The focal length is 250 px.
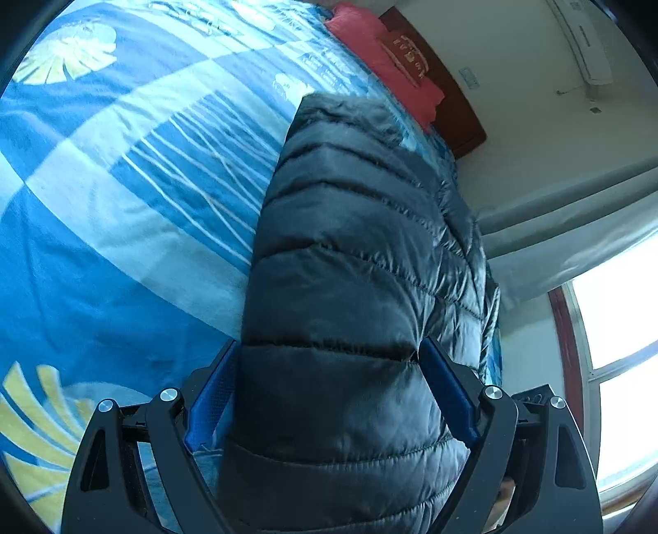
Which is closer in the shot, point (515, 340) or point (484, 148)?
point (515, 340)

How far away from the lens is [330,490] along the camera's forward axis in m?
0.072

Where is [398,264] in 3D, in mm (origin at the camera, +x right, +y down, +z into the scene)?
(35, -6, 129)

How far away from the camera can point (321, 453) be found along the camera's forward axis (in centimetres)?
8.0

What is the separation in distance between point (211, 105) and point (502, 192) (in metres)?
1.416

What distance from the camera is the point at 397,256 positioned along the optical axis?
130 millimetres

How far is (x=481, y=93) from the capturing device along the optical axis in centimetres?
114.6

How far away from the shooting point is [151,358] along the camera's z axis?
96 mm

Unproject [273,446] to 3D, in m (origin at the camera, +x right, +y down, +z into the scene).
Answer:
(-0.024, 0.070, 0.084)

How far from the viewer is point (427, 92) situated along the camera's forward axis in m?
1.047

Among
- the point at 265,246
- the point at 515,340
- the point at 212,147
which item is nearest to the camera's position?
the point at 265,246

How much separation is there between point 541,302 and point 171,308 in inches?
43.49

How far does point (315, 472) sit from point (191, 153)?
0.649ft

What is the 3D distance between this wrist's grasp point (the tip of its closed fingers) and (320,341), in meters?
0.032

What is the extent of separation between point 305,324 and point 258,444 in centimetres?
5.8

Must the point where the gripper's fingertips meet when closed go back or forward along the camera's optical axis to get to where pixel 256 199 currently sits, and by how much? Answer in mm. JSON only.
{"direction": "forward", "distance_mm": 48}

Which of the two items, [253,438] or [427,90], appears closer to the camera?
[253,438]

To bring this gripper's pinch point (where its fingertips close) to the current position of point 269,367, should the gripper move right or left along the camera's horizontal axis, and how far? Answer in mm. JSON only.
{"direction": "left", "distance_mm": 26}

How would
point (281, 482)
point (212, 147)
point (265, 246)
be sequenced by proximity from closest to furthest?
point (281, 482), point (265, 246), point (212, 147)

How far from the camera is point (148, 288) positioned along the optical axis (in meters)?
0.104

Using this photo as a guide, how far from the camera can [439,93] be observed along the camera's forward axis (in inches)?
44.69

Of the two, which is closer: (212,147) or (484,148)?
(212,147)

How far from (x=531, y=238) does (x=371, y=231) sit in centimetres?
98.8

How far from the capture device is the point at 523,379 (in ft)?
2.162

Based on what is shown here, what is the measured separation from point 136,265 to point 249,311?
6.7 centimetres

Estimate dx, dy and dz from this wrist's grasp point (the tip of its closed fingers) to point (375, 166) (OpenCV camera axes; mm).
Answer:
(31, -111, 31)

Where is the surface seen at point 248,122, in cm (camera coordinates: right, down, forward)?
(-7.7, -14.2, 19.2)
